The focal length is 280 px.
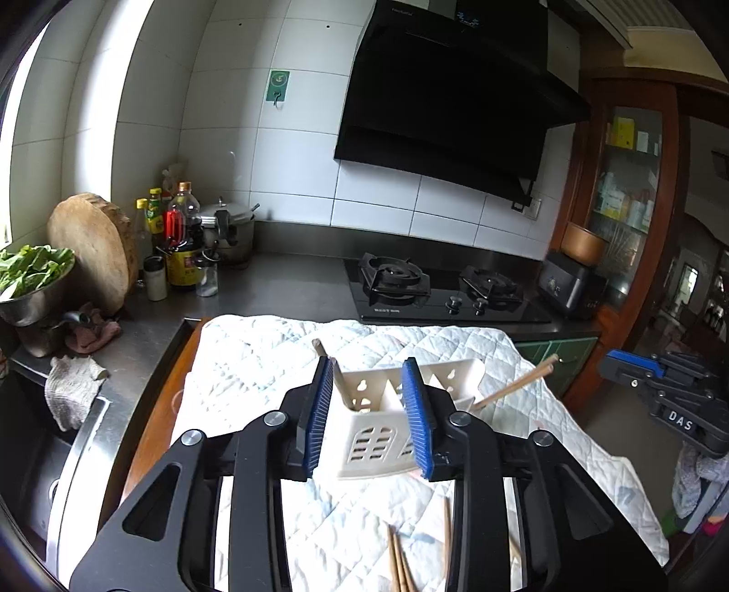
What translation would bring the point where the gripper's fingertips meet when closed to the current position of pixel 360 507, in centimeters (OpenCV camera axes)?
(-0.8, 22.5, 13.9)

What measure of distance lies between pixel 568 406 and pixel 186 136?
2153 mm

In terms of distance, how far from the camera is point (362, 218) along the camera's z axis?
1.113 meters

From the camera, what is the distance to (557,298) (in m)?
1.019

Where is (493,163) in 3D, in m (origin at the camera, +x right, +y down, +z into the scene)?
(0.529, -0.553, 1.009)

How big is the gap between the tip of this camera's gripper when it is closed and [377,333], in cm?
51.6

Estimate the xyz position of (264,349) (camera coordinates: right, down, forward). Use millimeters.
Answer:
(-201, 106, 513)

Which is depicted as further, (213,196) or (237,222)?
(213,196)

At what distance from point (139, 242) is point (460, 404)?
0.838 meters

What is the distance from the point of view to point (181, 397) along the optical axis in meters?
0.364

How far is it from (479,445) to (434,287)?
99.7 cm

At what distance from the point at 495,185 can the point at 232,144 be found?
1096 millimetres

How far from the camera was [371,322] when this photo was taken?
737mm

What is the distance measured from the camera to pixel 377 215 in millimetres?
1118

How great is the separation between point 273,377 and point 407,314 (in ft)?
1.493

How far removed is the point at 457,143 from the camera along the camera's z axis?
94.8 centimetres

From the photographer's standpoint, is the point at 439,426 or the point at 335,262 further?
the point at 335,262

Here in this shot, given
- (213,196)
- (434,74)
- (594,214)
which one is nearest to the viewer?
(434,74)

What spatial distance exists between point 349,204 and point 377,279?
0.363 m

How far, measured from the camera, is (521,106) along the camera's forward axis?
0.867 meters

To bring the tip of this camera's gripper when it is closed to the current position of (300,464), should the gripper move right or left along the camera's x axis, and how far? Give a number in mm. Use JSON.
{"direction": "left", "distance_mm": 18}

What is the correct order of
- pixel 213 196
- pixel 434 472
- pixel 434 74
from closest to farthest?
pixel 434 472 → pixel 434 74 → pixel 213 196

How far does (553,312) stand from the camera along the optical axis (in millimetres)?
1007

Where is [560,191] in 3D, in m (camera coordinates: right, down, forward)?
(1.062, -0.567, 1.205)

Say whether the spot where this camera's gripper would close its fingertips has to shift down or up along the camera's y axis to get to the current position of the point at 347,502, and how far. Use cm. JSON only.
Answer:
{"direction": "down", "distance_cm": 21.9}

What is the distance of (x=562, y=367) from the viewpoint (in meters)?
0.978

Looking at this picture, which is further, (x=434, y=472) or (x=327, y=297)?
(x=327, y=297)
